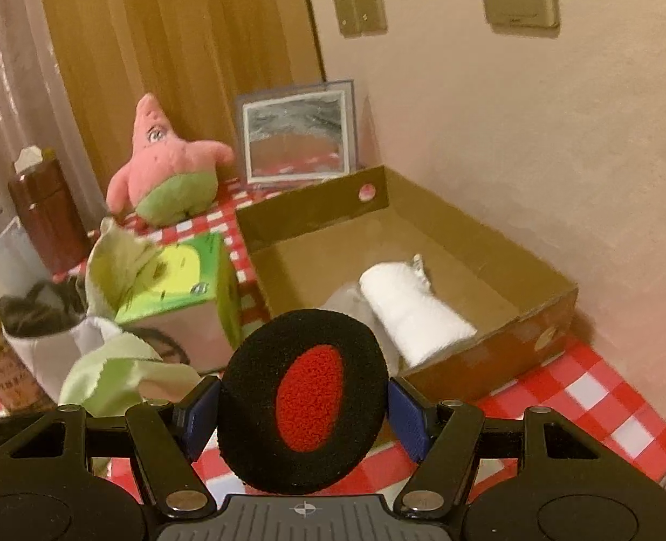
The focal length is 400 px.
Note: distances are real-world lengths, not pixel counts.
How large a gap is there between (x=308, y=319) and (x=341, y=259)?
300 millimetres

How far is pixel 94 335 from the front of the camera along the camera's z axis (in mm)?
304

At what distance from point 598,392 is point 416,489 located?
28.1 centimetres

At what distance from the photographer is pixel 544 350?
0.946ft

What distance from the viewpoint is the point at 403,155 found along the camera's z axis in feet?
1.911

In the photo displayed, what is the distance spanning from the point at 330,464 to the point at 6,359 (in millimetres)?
341

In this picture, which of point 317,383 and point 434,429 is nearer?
point 434,429

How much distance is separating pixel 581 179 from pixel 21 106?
180.4 cm

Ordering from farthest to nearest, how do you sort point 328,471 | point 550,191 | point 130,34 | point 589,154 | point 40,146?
1. point 40,146
2. point 130,34
3. point 550,191
4. point 589,154
5. point 328,471

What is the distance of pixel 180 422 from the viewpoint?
0.345 feet

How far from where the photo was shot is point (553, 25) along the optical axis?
0.231m

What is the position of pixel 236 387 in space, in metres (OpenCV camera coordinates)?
(-0.039, 0.047, 0.155)

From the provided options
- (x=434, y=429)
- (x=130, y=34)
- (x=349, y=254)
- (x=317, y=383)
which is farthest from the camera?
(x=130, y=34)

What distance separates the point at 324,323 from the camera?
0.592ft

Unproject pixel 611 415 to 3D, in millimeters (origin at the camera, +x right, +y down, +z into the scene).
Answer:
(214, 106, 237)

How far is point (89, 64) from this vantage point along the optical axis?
598mm

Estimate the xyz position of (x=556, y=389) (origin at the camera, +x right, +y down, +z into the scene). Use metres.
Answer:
(0.177, 0.091, 0.272)

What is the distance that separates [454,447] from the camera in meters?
0.080

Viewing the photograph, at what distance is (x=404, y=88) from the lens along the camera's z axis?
0.504m

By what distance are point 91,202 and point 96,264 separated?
4.578 feet

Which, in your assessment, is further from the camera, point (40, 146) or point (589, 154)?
point (40, 146)

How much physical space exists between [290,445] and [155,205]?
594 mm

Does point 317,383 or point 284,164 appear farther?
point 284,164
